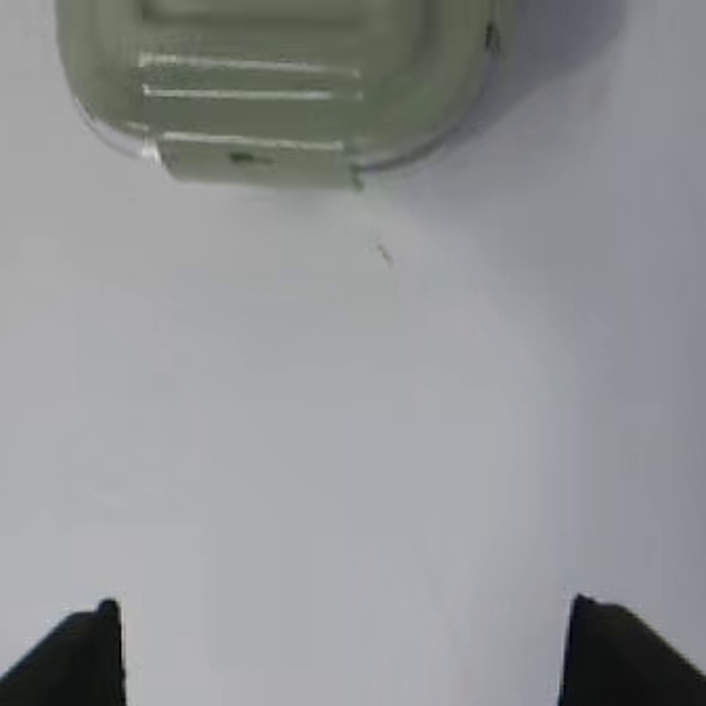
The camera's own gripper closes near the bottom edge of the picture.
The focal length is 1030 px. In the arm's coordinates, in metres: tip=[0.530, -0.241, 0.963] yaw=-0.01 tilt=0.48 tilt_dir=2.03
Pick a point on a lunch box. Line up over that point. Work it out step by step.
Lunch box: pixel (271, 74)
Spot straight below the gripper: (460, 558)
Error right in the picture ≈ -0.036 m
Error up in the picture ≈ 0.110 m
Picture right, in the arm's axes = (cos(yaw), sin(yaw)) = (cos(-0.01), sin(-0.01)) = (1.000, -0.010)
Picture up, in the arm's axes = (-sin(yaw), cos(yaw)) = (0.010, 1.000)
Move = error right · picture right + error up · picture up = -0.036 · (1.000, -0.010) + 0.110 · (0.010, 1.000) = (-0.035, 0.110) m
Goal = tip + move = (0.530, -0.241) + (-0.035, 0.110) = (0.495, -0.131) m
Length of the move = √((-0.035)² + 0.110²) = 0.115 m
Already lined up (within 0.02 m)? 0.115 ≥ 0.02, so no
